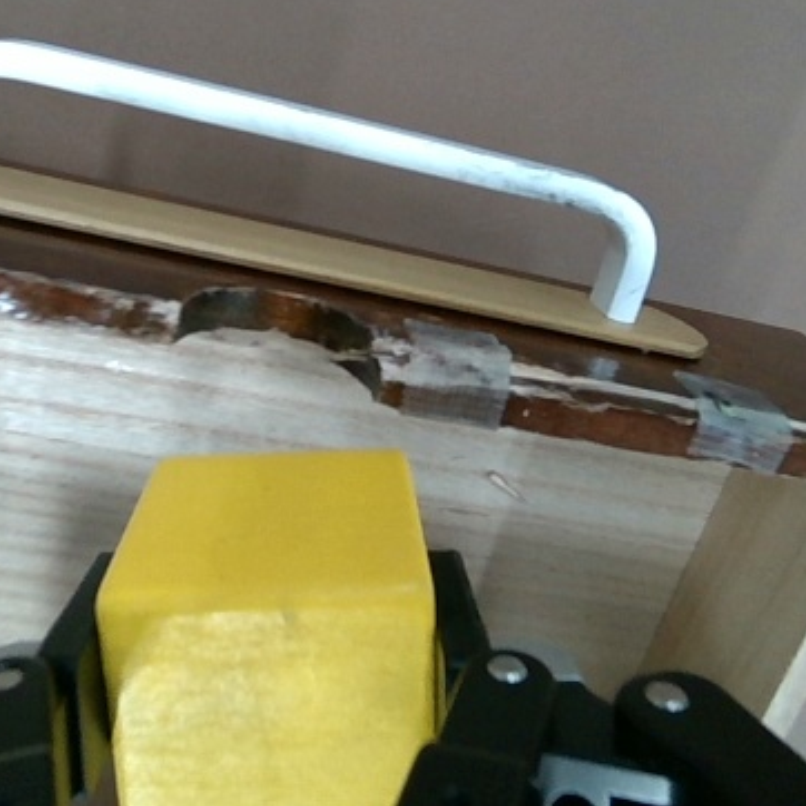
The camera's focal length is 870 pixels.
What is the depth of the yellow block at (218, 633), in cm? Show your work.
Physical size ≈ 4.8 cm
Edges: (101, 637), (433, 626)
Apparent size = √((433 − 101)² + (637 − 626)²) = 332 px
Depth = focal length × physical size ÷ apparent size = 870 × 4.8 ÷ 332 = 12.6 cm
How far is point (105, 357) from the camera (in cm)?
22.4
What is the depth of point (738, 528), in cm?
24.6
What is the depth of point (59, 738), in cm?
10.7
